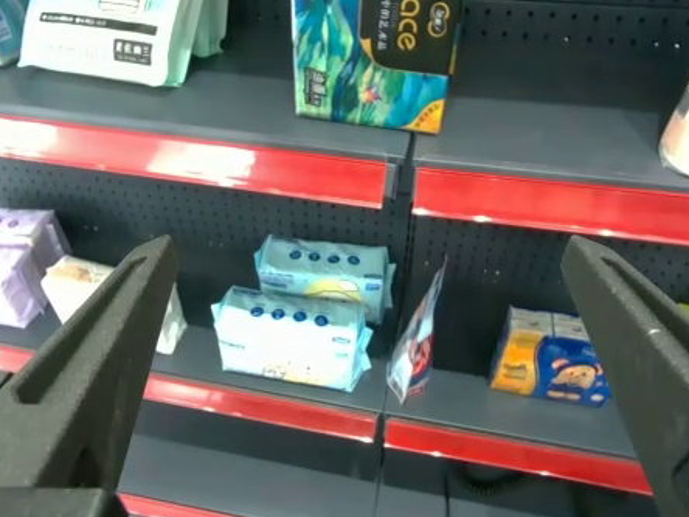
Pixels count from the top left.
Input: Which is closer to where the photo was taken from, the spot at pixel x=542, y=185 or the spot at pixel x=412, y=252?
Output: the spot at pixel x=542, y=185
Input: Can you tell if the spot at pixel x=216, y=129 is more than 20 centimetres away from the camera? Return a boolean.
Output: true
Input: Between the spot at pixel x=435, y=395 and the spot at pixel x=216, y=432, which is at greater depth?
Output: the spot at pixel x=216, y=432
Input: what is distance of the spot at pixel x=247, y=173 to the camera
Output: about 45.3 centimetres
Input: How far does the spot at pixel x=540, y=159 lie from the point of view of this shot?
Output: about 43.2 centimetres
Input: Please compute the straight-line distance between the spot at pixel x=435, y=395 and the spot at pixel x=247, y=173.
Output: about 44.7 centimetres
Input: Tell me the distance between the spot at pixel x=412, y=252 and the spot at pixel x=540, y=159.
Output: about 38.7 centimetres
